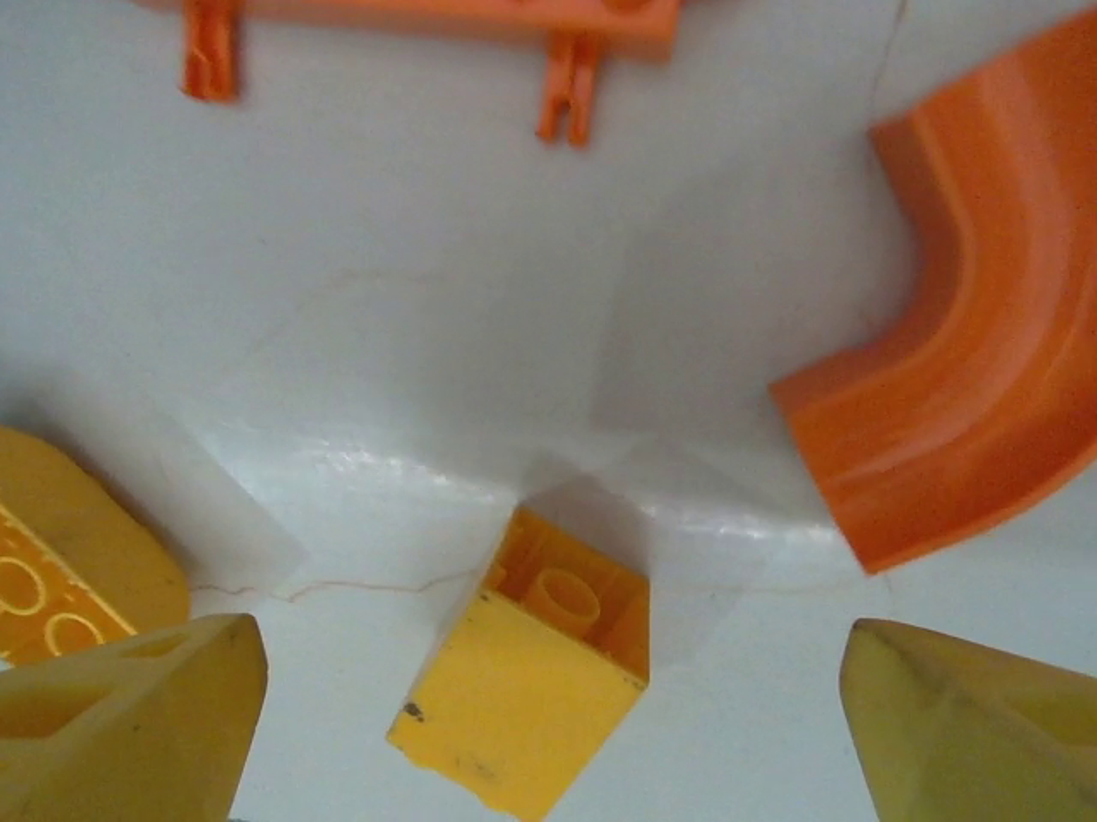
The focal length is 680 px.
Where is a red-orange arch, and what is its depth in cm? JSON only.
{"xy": [938, 428], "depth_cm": 10.6}
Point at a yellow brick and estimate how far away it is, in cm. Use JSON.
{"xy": [539, 668], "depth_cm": 10.9}
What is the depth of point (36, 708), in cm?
7.2
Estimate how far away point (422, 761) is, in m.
0.117
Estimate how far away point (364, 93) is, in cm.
11.8
